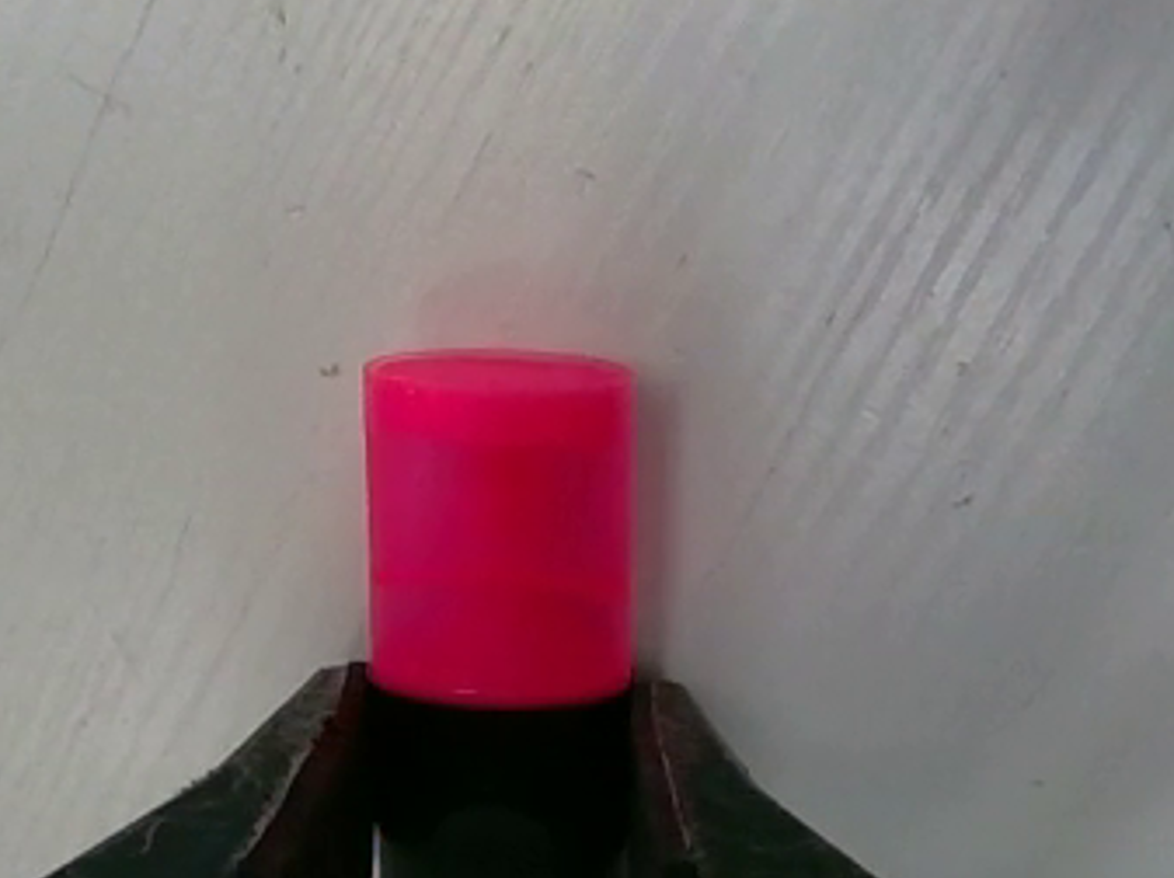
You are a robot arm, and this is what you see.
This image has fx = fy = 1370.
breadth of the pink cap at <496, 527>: 26 mm
